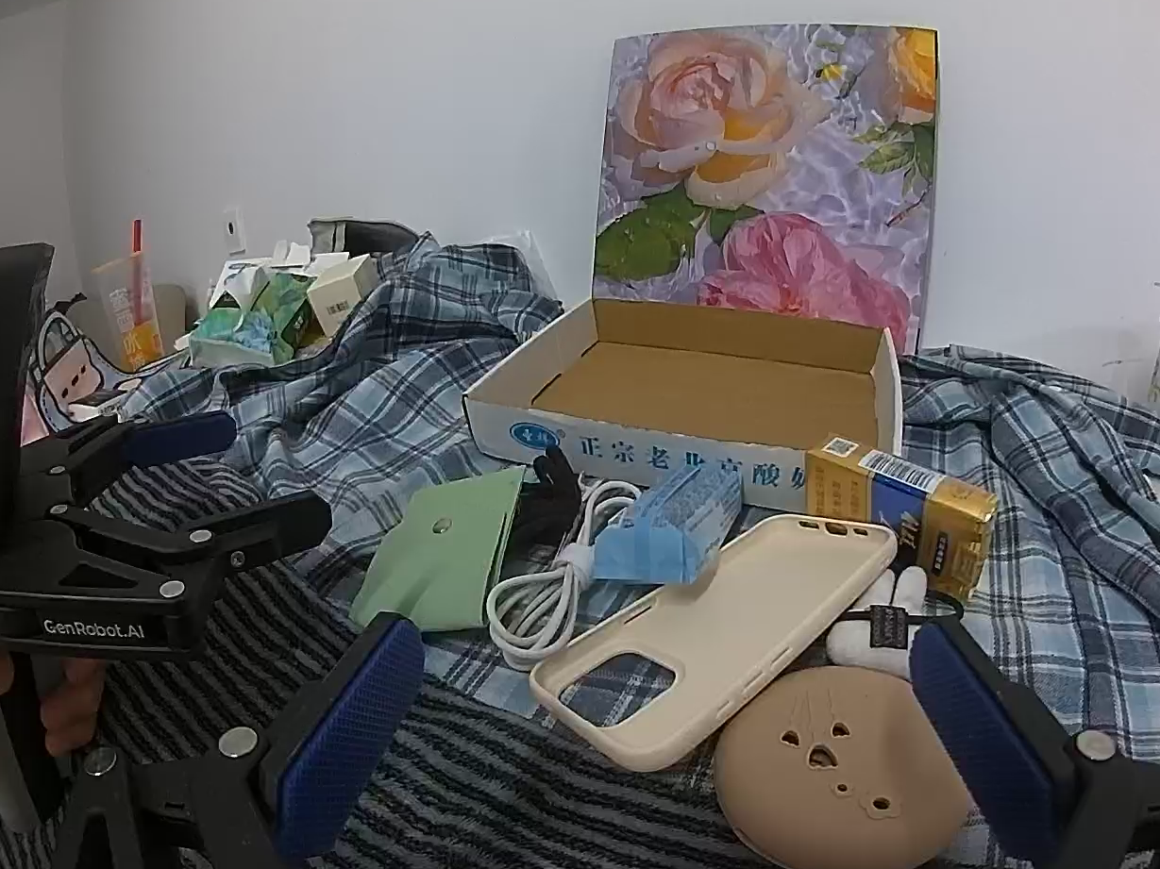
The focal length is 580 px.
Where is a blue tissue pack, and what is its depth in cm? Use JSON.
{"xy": [666, 538], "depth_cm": 22.2}
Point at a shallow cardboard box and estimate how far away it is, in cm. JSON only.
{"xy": [635, 389], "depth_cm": 41.2}
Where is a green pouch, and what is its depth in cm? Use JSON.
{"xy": [436, 563], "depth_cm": 23.3}
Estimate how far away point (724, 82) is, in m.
0.431
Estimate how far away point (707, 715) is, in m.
0.162
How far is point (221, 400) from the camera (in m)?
0.396
